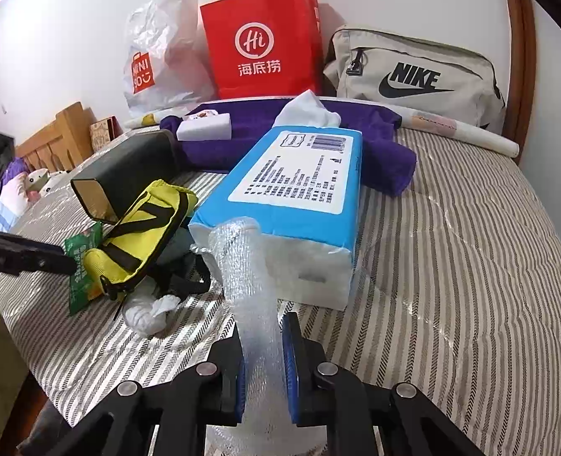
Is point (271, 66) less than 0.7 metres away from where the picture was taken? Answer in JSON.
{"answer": true}

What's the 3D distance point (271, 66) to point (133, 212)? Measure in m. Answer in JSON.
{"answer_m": 0.434}

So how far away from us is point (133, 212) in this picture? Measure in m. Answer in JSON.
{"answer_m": 0.198}

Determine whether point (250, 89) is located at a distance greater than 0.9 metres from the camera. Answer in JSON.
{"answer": false}

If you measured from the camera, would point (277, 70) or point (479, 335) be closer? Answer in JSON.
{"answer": "point (479, 335)"}

